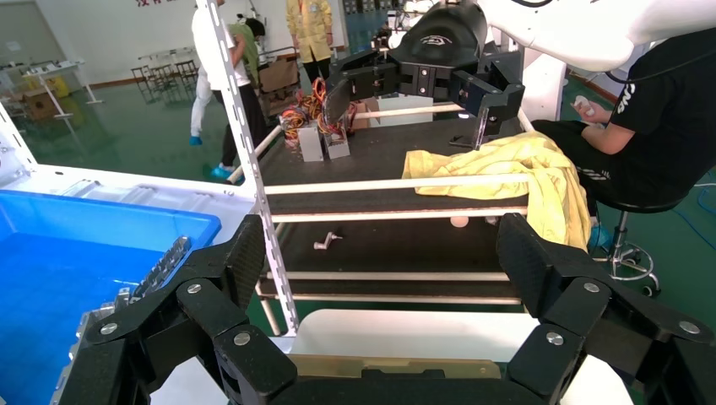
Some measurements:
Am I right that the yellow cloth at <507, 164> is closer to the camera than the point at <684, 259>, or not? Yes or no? yes
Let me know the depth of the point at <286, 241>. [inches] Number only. 67.4
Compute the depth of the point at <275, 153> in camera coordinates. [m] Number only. 1.607
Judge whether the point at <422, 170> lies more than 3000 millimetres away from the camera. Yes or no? no
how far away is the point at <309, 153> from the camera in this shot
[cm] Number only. 152.0
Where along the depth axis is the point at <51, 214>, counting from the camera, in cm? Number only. 54.6
